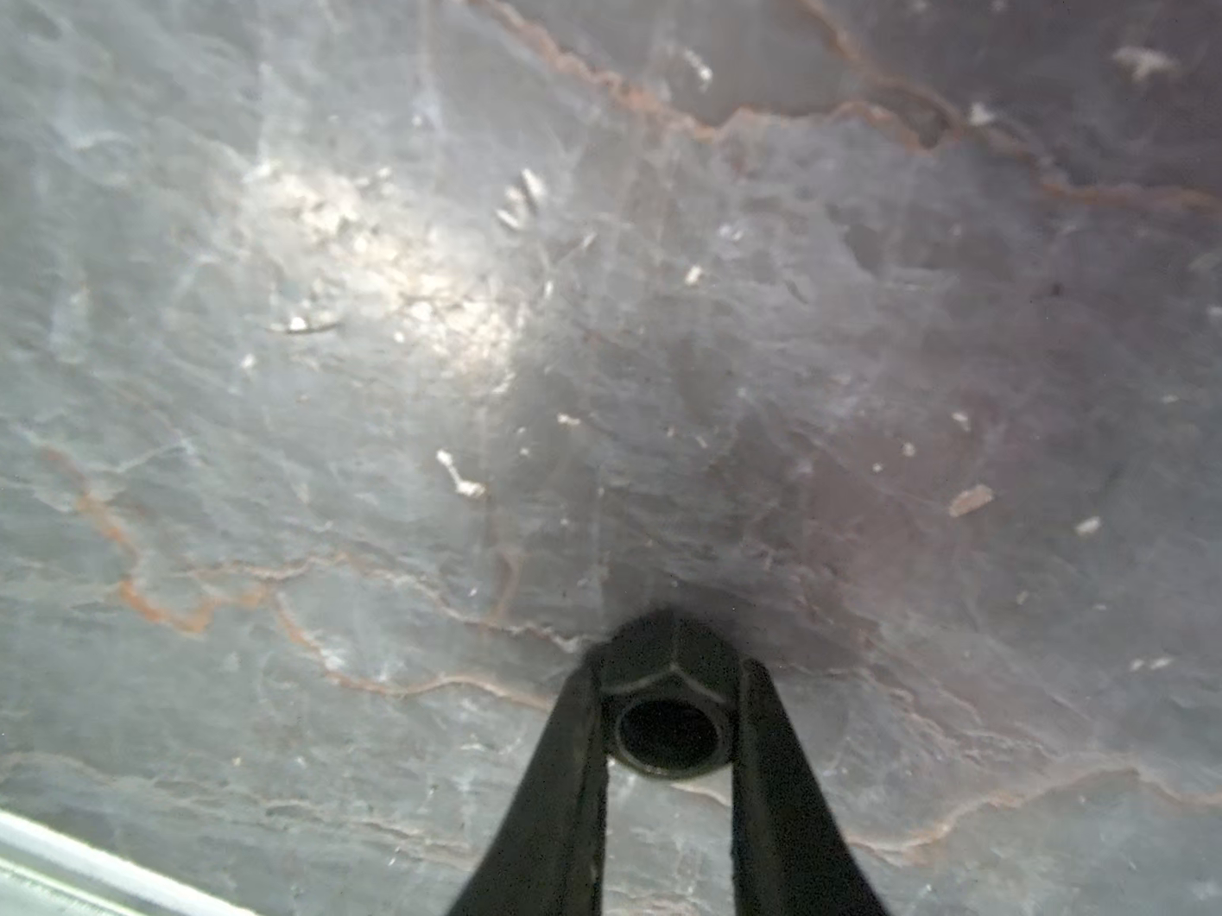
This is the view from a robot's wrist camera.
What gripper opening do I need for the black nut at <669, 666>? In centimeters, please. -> About 2.0 cm.
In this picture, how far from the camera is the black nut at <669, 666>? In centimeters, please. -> The black nut at <669, 666> sits about 8.6 cm away.
